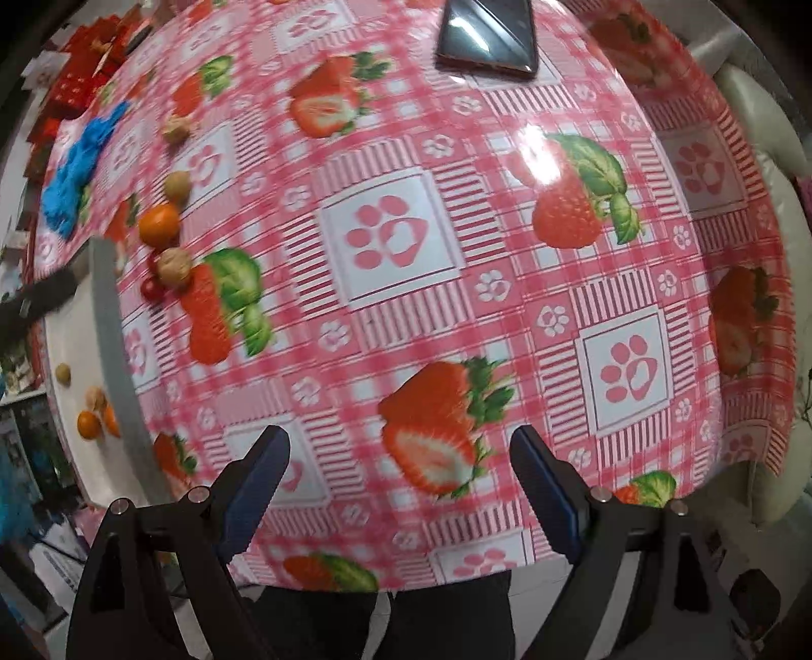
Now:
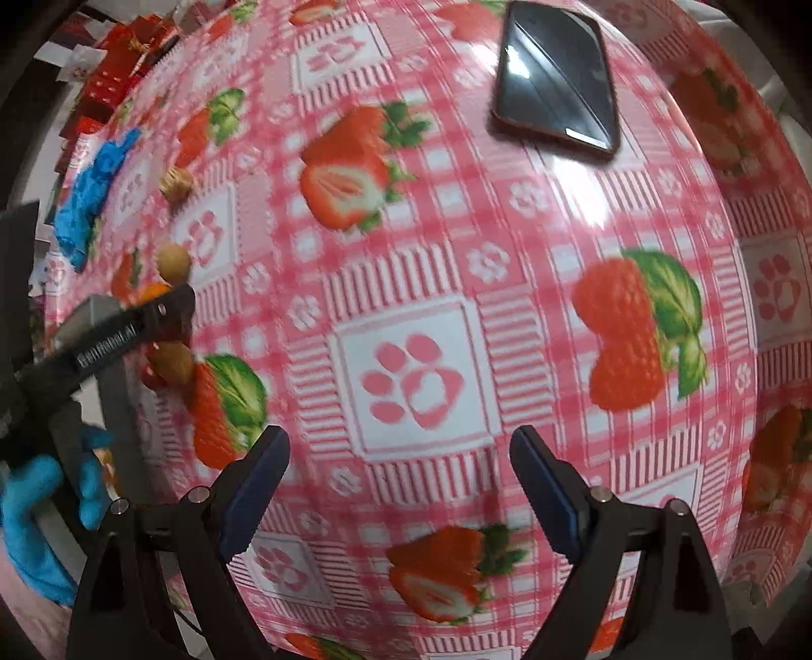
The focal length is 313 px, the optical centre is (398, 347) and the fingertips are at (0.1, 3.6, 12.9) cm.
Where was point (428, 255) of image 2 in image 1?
[392, 144]
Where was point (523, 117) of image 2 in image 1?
[461, 54]
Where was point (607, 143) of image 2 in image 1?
[528, 68]
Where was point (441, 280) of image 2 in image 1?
[403, 159]
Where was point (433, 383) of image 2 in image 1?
[403, 229]
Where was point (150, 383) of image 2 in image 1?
[149, 295]
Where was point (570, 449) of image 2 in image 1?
[527, 278]
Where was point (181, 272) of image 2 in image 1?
[183, 193]
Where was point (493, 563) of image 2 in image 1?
[482, 404]
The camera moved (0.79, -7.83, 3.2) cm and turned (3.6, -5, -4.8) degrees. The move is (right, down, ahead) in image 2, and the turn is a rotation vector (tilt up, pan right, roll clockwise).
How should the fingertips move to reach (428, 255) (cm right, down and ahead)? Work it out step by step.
In image 1: (392, 144)
Lens distortion: too large to triangulate
Estimated depth ≈ 15.7 cm
Right of the camera ≈ 1.6 cm
Down from the camera ≈ -4.8 cm
Offset = (right, down, depth) - fingertips = (1.6, -4.8, 15.7) - (0.1, 3.6, 12.9) = (1.5, -8.4, 2.8) cm
Would closing now pinch that exact spot? no
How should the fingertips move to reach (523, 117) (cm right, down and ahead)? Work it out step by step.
In image 1: (461, 54)
Lens distortion: too large to triangulate
Estimated depth ≈ 13.2 cm
Right of the camera ≈ 7.2 cm
Down from the camera ≈ -13.1 cm
Offset = (right, down, depth) - fingertips = (7.2, -13.1, 13.2) - (0.1, 3.6, 12.9) = (7.1, -16.7, 0.3) cm
Would closing now pinch that exact spot? no
